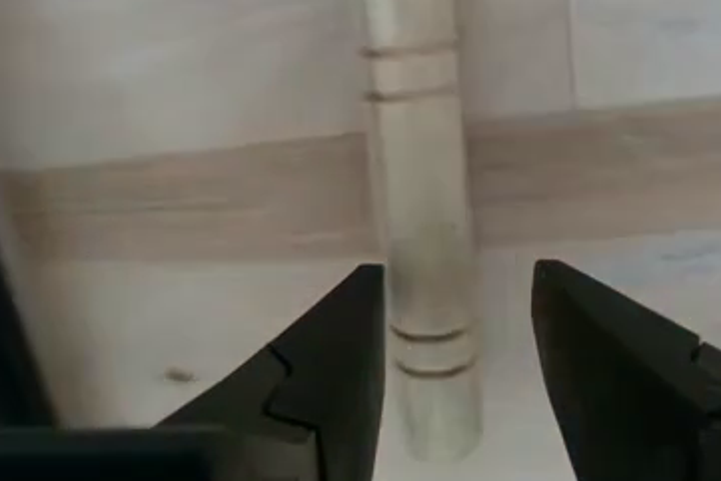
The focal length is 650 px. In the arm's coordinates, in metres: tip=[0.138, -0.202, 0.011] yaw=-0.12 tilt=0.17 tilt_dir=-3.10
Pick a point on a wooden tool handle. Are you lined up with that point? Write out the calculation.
Wooden tool handle: pixel (418, 206)
Where the gripper would land: (452, 285)
Error right in the image ≈ -0.006 m
Error up in the image ≈ 0.014 m
Image right, in the arm's axes = (cos(yaw), sin(yaw)) = (cos(-0.12), sin(-0.12)) = (0.993, -0.120)
Image up, in the arm's axes = (-sin(yaw), cos(yaw)) = (0.120, 0.993)
Move = error right · image right + error up · image up = -0.006 · (0.993, -0.120) + 0.014 · (0.120, 0.993) = (-0.004, 0.015) m
Goal = tip + move = (0.138, -0.202) + (-0.004, 0.015) = (0.134, -0.187) m
Distance to move = √((-0.004)² + 0.015²) = 0.016 m
Lined up (within 0.02 m)? 0.016 < 0.02, so yes
